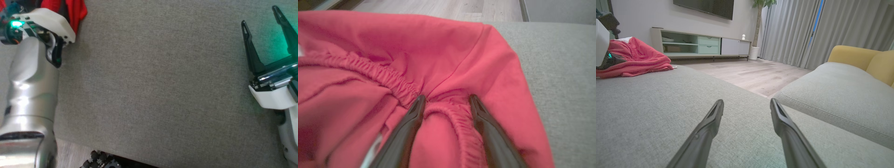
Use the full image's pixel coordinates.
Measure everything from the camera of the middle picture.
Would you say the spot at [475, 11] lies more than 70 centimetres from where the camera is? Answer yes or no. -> Yes.
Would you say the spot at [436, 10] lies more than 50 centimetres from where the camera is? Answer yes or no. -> Yes.
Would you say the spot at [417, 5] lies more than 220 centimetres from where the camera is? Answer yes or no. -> No.
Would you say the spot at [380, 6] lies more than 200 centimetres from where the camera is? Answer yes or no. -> No.
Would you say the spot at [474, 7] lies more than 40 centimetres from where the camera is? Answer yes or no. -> Yes.
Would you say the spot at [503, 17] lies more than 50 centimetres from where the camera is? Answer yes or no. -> Yes.
